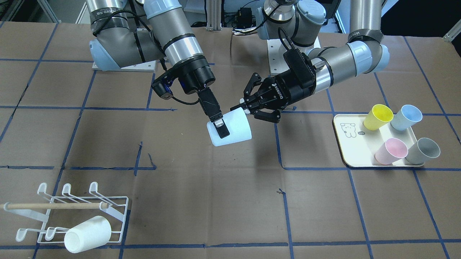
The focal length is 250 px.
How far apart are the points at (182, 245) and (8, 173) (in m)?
0.61
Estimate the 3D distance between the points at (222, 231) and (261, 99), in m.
0.43
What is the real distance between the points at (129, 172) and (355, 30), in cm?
79.4
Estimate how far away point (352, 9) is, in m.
0.66
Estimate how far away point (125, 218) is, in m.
0.75
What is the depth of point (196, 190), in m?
0.81
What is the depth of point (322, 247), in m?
0.75
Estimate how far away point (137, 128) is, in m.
0.92
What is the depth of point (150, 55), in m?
0.61
